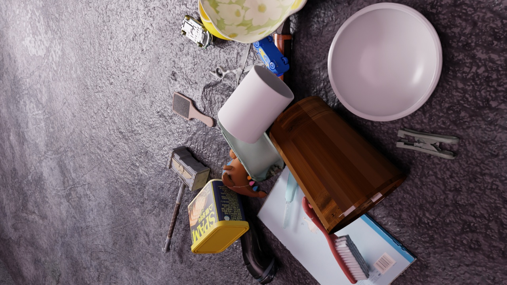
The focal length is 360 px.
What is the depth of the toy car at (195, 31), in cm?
71.5
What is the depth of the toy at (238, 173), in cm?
70.8
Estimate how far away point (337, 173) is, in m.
0.465
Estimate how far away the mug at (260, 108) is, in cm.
55.0
